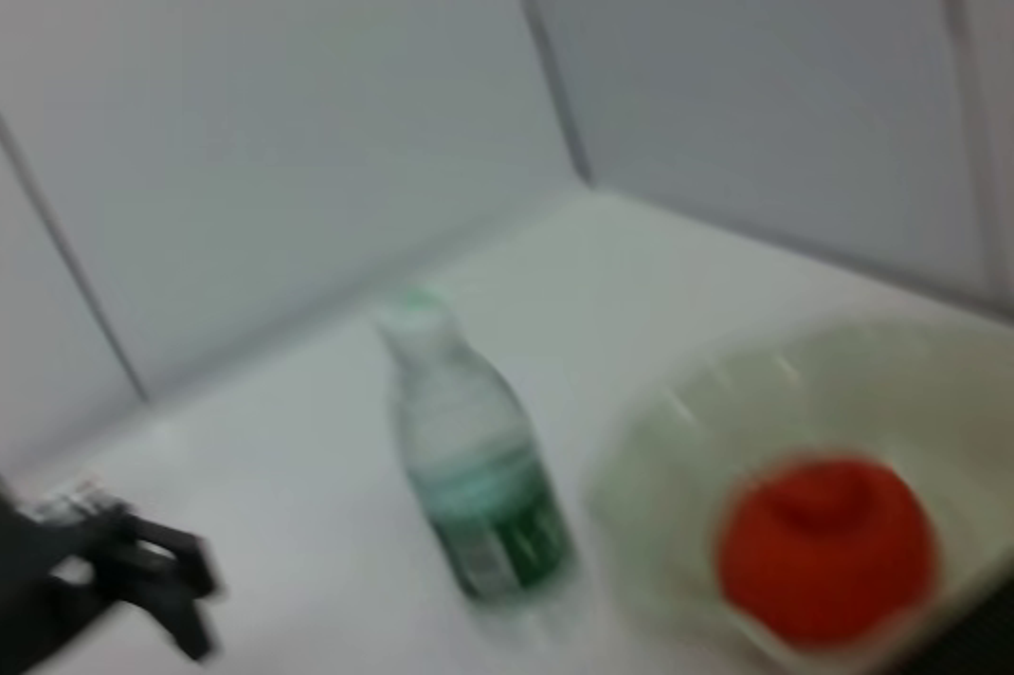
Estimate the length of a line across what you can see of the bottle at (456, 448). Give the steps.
Real size ≈ 5.7 cm
Edges: (406, 468), (527, 422)
Size in pixels = √((527 - 406)² + (468 - 422)²) = 129 px
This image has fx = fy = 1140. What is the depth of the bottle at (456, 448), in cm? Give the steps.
Distance from the camera = focal length · real size / size in pixels = 1140 · 5.7 / 129 = 50.4 cm
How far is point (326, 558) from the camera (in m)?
0.635
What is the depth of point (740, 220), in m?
0.813
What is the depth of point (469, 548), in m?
0.505
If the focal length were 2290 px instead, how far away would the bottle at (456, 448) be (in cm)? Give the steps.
Distance from the camera = focal length · real size / size in pixels = 2290 · 5.7 / 129 = 101.2 cm
